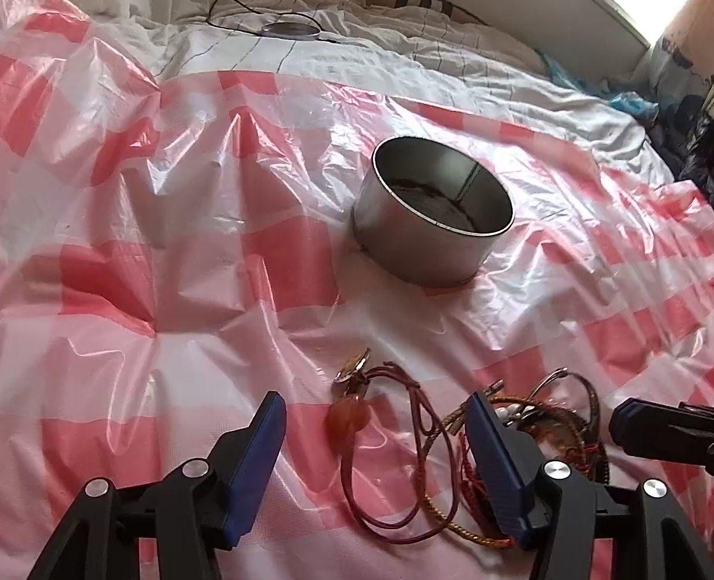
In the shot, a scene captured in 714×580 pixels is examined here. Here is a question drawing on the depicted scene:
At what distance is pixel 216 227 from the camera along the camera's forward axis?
7.37 inches

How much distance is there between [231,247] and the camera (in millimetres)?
186

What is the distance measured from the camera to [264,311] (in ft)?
0.553

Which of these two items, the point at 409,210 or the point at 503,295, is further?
the point at 503,295

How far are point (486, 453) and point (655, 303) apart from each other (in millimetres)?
372

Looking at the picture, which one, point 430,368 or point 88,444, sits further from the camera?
point 430,368

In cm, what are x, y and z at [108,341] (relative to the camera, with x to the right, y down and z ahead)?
(-10.9, 2.1, 12.9)

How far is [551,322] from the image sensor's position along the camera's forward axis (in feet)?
0.732

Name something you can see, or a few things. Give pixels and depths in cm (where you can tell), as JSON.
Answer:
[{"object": "pink checked plastic sheet", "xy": [85, 256], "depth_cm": 14.8}, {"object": "round metal tin", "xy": [432, 219]}, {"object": "amber pendant", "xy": [348, 421], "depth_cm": 13.7}]

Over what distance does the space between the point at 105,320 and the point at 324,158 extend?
0.610 ft

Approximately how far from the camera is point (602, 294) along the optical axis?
25.1 centimetres

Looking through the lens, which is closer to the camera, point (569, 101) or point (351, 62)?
point (351, 62)

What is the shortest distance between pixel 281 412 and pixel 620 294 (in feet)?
0.968

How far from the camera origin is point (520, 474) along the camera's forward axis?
70 millimetres

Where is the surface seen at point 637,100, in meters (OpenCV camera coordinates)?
(0.959, -0.680, 0.828)

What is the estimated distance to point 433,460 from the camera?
141mm

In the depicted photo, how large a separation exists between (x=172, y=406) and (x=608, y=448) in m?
0.238

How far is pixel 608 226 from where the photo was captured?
0.360 meters
